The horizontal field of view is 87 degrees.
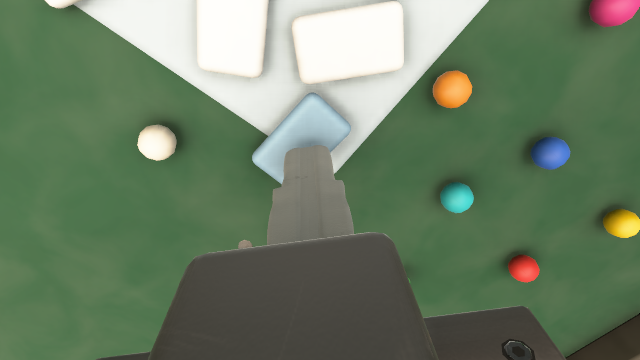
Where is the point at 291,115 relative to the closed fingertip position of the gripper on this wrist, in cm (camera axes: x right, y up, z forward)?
(-0.9, 2.3, -0.1)

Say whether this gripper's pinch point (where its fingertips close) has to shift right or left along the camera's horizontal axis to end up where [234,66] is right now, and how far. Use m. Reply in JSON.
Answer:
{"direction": "left", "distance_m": 0.033}

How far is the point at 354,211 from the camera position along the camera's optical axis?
0.21 meters

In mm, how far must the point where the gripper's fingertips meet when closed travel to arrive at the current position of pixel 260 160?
27

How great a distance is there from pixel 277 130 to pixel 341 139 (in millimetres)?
33

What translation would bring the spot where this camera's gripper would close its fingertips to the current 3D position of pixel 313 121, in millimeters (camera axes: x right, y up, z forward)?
(2, 20, 0)

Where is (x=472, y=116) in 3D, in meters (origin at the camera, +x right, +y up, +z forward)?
(0.082, 0.034, 0.183)

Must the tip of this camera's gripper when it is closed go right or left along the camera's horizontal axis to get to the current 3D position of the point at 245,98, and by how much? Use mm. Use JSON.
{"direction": "left", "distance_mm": 32}

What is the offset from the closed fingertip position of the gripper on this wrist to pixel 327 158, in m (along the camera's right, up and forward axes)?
(0.009, 0.001, -0.018)

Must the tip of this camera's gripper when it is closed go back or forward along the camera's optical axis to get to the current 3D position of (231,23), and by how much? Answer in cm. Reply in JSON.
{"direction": "back", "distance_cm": 2.3}

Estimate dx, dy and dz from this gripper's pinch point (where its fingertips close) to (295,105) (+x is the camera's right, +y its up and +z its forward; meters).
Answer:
(-0.007, 0.029, 0.004)

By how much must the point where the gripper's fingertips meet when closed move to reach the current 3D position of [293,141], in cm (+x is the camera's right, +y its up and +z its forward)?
(-0.8, 1.1, 0.4)

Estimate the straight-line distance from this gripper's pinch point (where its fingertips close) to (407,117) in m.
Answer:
0.06

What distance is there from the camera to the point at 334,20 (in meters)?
0.15

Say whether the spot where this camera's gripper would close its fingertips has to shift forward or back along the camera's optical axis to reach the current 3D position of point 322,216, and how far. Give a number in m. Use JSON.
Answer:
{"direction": "back", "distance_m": 0.058}

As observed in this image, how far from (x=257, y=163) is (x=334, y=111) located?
0.05 metres

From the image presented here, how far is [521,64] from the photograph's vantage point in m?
0.17

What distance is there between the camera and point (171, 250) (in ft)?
0.71

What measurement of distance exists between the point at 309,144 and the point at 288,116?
0.02 metres

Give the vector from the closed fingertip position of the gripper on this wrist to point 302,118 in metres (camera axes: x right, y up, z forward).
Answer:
(-0.003, 0.021, -0.002)
